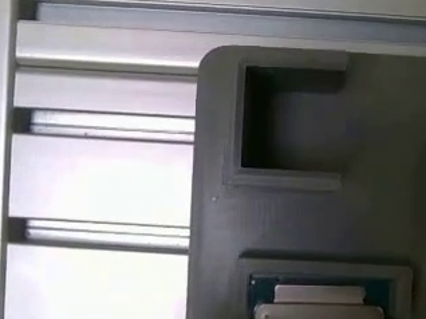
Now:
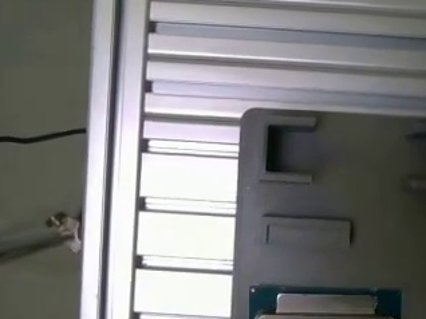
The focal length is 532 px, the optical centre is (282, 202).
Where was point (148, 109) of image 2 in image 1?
[23, 52]
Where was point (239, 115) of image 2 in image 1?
[194, 63]
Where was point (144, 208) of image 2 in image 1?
[22, 236]
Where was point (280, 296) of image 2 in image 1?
moved
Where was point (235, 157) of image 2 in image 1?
[187, 141]
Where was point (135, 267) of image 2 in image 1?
out of view
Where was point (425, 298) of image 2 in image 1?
out of view
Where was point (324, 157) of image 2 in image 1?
[359, 141]
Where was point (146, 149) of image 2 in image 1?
[22, 127]
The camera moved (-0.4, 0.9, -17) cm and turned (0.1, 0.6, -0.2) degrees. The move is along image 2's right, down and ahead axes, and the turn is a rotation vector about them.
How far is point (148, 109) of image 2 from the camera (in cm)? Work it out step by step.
In image 1: (23, 52)
Lens distortion: small
Corrected for the turn = (23, 52) rotated by (-0.1, -0.6, 0.2) degrees = (17, 51)
Disparity in x = 17 - 148 = -131 px
Pixels from centre = 17 - 282 = -265 px
Depth = (focal length * move right - pixels from centre * move ahead) / disparity = (532 * (-0.4) - (-265) * (-17)) / (-131) = (-212.8 - 4505) / (-131) = -4717.8 / (-131) = 36.0 cm
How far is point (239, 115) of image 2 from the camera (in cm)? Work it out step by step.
In image 1: (194, 63)
Lens distortion: small
Corrected for the turn = (194, 63) rotated by (-0.1, -0.6, 0.2) degrees = (189, 63)
Disparity in y = 63 - 115 = -52 px
Pixels from centre = 63 - 202 = -139 px
Depth = (focal length * move down - pixels from centre * move ahead) / disparity = (532 * 0.9 - (-139) * (-17)) / (-52) = (478.8 - 2363) / (-52) = -1884.2 / (-52) = 36.2 cm
